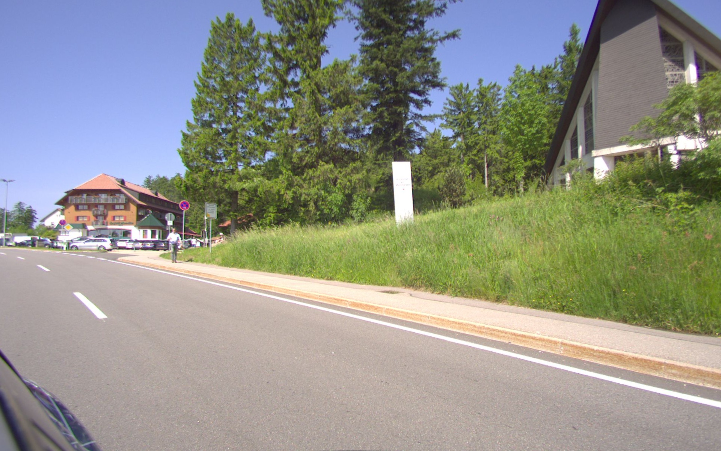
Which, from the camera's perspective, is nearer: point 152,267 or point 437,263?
point 437,263

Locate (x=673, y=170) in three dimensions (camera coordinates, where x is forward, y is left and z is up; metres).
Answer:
(8.60, -7.32, 1.21)

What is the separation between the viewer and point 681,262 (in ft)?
20.6

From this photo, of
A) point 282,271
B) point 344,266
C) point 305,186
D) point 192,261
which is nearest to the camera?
point 344,266

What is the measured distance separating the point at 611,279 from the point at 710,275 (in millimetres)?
1307

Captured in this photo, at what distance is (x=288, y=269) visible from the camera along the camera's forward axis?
13.7m

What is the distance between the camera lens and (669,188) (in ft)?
24.9

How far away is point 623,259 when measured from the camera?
684 centimetres

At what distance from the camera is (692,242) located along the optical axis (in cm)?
645

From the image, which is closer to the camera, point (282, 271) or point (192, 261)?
point (282, 271)

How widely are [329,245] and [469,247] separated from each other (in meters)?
6.27

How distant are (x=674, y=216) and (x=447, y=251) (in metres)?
4.71

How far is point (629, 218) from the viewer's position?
7.82m

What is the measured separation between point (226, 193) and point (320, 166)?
8.26 meters

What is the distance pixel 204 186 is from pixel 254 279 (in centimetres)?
2006

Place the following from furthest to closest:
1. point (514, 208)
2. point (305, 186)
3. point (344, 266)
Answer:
point (305, 186)
point (344, 266)
point (514, 208)

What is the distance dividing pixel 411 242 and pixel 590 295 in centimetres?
470

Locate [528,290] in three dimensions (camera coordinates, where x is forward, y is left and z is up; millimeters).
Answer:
(7383, -3428, -1262)

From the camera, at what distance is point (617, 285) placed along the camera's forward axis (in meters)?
6.43

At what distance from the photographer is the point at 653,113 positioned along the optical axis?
312 inches

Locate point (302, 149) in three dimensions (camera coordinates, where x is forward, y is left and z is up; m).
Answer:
(25.07, 3.52, 4.88)

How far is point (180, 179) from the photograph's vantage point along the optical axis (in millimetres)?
28159

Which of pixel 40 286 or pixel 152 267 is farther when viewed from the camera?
pixel 152 267
